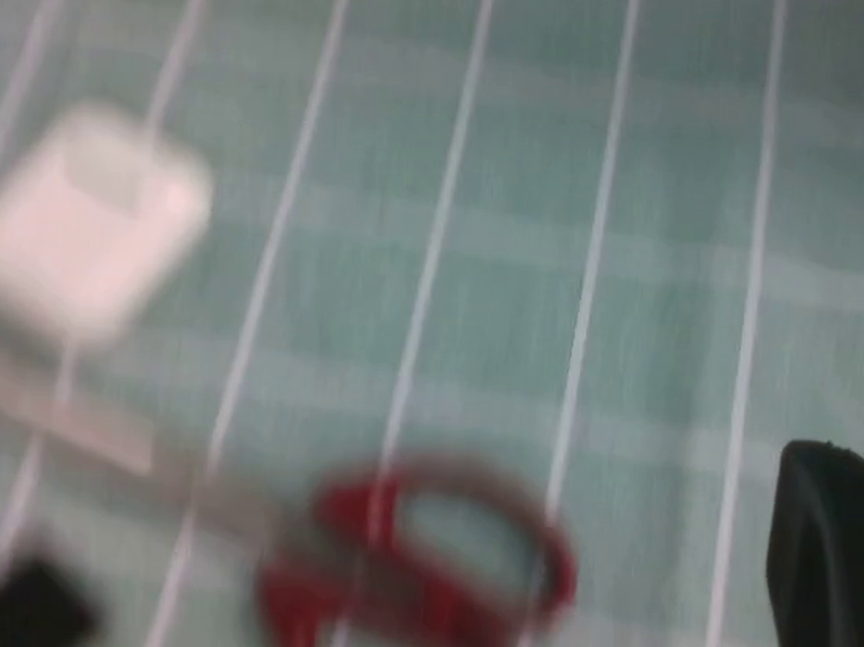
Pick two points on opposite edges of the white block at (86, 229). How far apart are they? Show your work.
Physical span ≈ 6.3 cm
Edge pixels: (16, 323), (152, 142)
Apparent span = √((152 − 16)² + (323 − 142)²) = 226 px
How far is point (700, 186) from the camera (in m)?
0.257
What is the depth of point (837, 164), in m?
0.258
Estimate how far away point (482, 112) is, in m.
0.269
